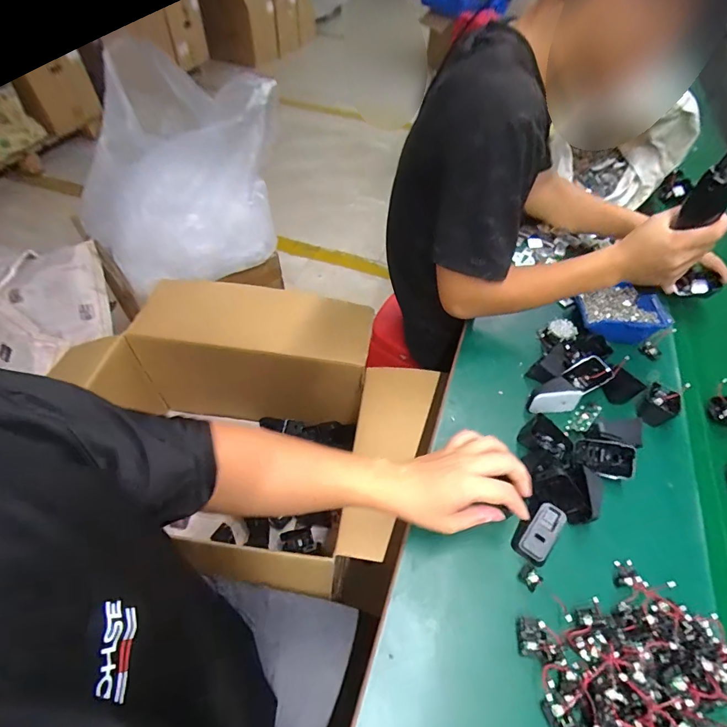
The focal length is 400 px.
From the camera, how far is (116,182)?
2.803 ft

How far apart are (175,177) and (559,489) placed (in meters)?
0.821

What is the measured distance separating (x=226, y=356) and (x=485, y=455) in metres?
0.549

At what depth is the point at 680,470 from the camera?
53.4 cm

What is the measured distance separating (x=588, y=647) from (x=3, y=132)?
1969mm

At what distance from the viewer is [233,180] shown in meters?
0.748

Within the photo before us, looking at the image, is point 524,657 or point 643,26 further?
point 643,26

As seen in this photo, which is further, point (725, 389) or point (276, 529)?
point (276, 529)

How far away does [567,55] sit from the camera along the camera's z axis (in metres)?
0.488

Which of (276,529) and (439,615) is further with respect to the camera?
(276,529)

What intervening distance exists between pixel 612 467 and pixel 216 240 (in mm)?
825

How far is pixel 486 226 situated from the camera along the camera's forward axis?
0.528 meters

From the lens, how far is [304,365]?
2.623 feet

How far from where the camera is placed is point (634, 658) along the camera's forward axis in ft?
1.301

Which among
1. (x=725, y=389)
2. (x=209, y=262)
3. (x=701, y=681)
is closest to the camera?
(x=701, y=681)

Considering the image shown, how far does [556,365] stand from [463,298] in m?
0.177

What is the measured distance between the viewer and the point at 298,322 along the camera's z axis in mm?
869

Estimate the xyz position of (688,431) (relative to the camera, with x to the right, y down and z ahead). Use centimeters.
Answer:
(46.3, 9.7, 56.6)

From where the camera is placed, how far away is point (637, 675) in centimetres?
37.2

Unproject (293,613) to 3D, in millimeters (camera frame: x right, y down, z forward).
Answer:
(-97, 344, 549)

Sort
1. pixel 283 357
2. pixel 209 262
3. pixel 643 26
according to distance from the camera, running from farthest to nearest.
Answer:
pixel 209 262
pixel 283 357
pixel 643 26

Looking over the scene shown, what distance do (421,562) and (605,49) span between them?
0.660 m

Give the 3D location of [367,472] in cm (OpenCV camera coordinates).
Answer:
(0.5, 12.0, 43.7)
